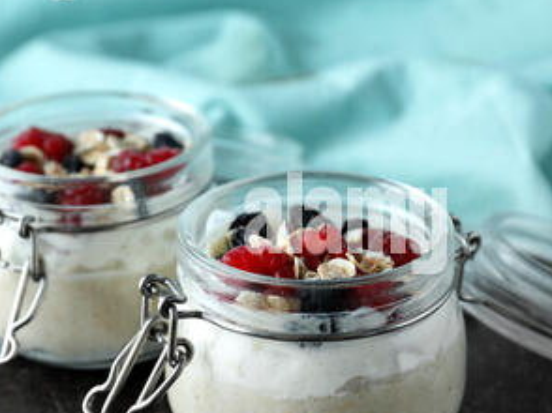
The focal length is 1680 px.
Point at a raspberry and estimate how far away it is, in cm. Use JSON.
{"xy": [261, 261], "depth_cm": 47.0}
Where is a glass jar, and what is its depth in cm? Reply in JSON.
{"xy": [365, 331], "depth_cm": 45.7}
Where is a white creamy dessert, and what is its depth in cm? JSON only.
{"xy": [301, 374], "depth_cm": 45.6}
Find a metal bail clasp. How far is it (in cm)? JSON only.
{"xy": [132, 353], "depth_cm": 46.6}
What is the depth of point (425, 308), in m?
0.468
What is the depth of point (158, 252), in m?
0.522
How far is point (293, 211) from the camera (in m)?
0.499
